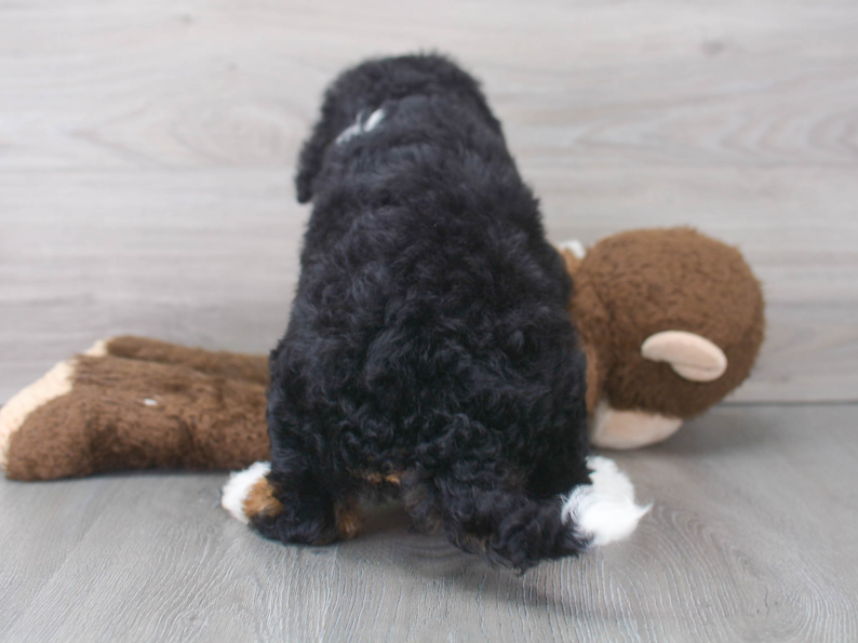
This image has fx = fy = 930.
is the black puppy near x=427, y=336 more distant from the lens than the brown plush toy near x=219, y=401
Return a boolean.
False
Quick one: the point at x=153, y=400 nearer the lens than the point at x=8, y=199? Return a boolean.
True
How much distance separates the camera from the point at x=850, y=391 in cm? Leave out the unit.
81.2
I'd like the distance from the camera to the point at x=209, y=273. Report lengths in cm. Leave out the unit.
79.4
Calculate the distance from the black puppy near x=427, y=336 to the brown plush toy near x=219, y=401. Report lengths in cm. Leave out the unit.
22.1
